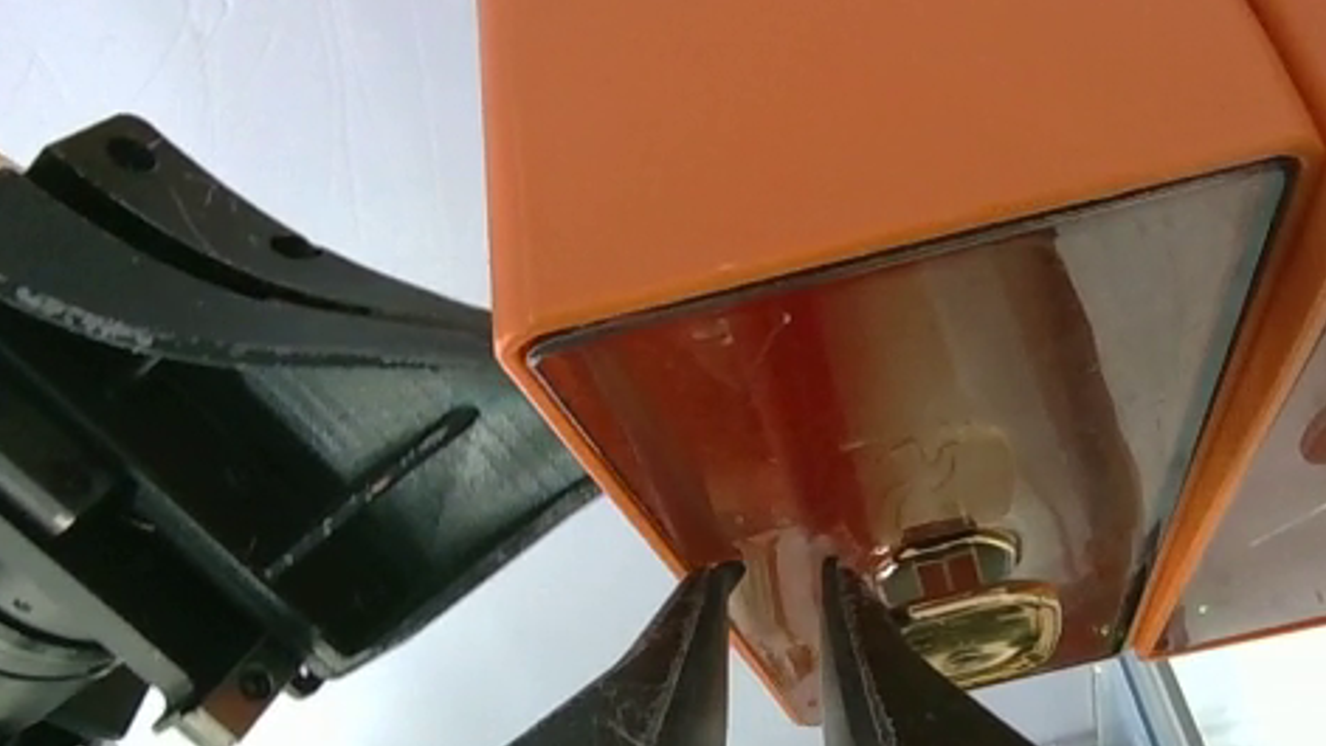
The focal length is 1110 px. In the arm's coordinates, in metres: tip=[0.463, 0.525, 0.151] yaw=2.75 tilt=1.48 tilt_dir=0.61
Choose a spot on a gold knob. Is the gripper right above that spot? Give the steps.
Gold knob: at (981, 623)
Spot straight below the gripper: (1070, 531)
Offset right in the picture ~ 0.014 m (measured parallel to the ground, though from here the point appears left of the landing spot)
Offset up in the picture ~ -0.006 m
Picture right, in the arm's axes = (cos(yaw), sin(yaw)) = (cos(2.75), sin(2.75)) = (-0.924, 0.382)
Picture up, in the arm's axes = (-sin(yaw), cos(yaw)) = (-0.382, -0.924)
Move = offset right * picture right + offset up * picture up = 0.014 * (-0.924, 0.382) + (-0.006) * (-0.382, -0.924) = (-0.011, 0.011) m
Goal = tip + move = (0.463, 0.525) + (-0.011, 0.011) = (0.452, 0.536) m
Length of the move = sqrt((-0.011)**2 + 0.011**2) = 0.016 m
Lined up (within 0.02 m)? 0.016 < 0.02, so yes
